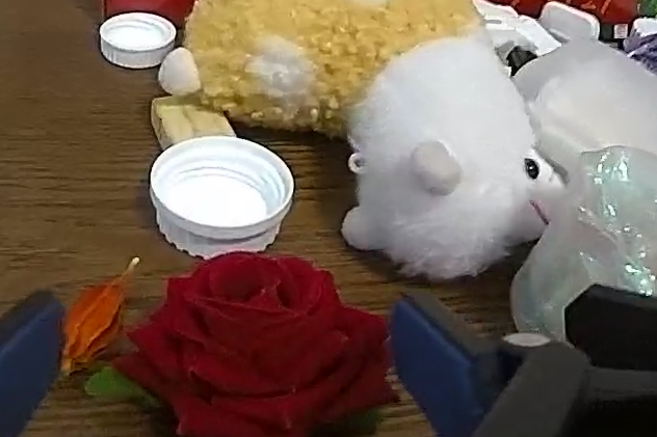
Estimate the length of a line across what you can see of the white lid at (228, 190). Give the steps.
Physical span ≈ 4.2 cm
Edges: (152, 202), (293, 181)
Span in pixels = √((293 - 152)² + (202 - 181)²) = 143 px
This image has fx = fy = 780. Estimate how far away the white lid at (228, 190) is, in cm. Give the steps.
Depth = focal length · physical span / span in pixels = 780 · 4.2 / 143 = 22.9 cm
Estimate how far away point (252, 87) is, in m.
0.249
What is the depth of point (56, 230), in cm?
22.6
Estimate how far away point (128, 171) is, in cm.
25.1
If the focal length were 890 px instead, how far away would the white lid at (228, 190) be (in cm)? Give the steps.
Depth = focal length · physical span / span in pixels = 890 · 4.2 / 143 = 26.1 cm
